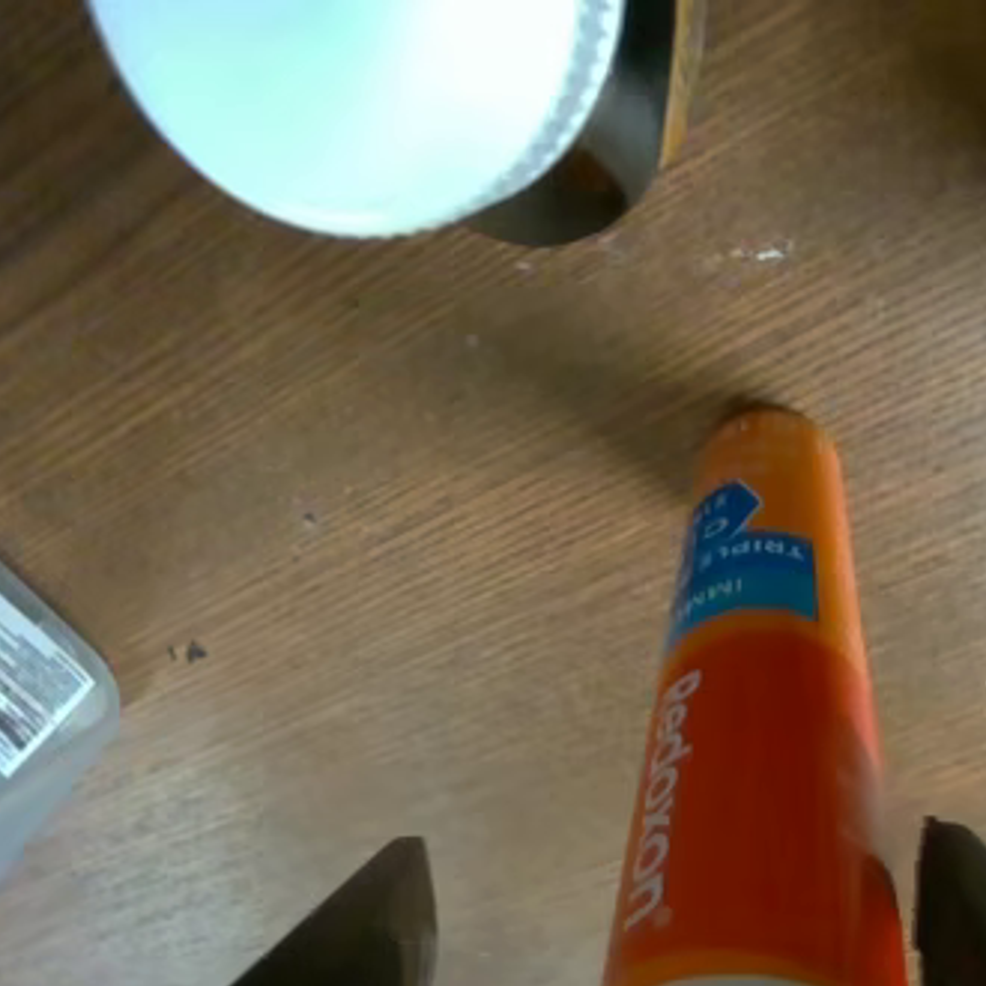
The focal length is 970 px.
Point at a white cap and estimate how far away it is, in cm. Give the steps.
Location: (369, 115)
Edges: (150, 118), (584, 118)
Apparent size = 584 - 150 = 434 px
Actual size: about 2.5 cm
Depth = focal length * actual size / apparent size = 970 * 2.5 / 434 = 5.6 cm
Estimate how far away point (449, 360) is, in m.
0.18
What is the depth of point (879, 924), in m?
0.08
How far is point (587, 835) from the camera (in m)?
0.23
